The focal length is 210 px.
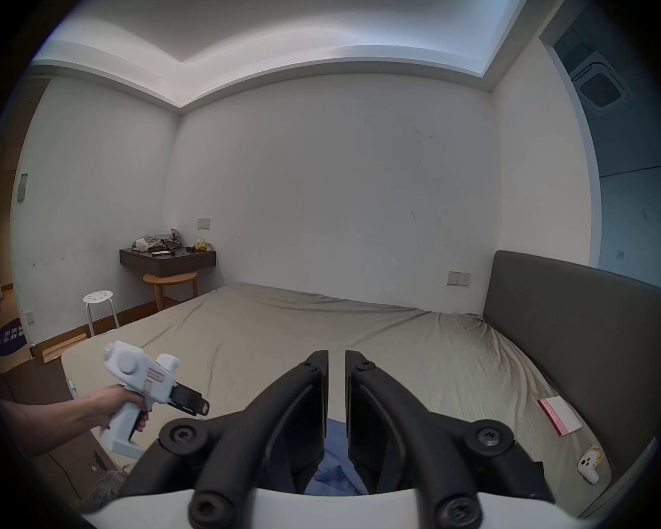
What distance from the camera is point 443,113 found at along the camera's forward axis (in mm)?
1119

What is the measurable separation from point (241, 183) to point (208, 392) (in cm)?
157.2

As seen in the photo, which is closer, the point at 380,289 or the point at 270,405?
the point at 270,405

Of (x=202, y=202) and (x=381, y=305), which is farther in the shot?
(x=202, y=202)

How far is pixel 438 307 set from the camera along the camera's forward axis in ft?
4.352

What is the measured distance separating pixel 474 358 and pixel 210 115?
2.927m

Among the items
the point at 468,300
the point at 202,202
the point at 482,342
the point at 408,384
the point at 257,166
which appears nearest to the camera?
the point at 408,384

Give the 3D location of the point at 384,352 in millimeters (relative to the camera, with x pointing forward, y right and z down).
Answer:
(819, 229, 380)

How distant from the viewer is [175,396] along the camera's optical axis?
0.871 feet

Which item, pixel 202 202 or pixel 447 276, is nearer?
pixel 447 276

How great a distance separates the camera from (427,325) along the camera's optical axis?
43.21 inches

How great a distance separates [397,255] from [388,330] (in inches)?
21.36

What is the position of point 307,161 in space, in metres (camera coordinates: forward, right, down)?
(1.420, -0.178, -0.769)

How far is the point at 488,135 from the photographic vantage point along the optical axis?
105.0 cm

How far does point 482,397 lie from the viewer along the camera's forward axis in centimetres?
48.4

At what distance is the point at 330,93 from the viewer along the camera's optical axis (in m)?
1.298

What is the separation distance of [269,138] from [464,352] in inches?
77.65

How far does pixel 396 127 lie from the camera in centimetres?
122.9

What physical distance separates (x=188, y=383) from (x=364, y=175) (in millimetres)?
1478

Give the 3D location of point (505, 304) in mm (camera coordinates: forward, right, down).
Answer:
(946, 1058, 243)

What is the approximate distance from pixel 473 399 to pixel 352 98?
6.362ft

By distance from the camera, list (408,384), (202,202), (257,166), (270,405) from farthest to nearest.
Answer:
1. (202,202)
2. (257,166)
3. (408,384)
4. (270,405)

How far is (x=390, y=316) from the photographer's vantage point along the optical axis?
121.1cm
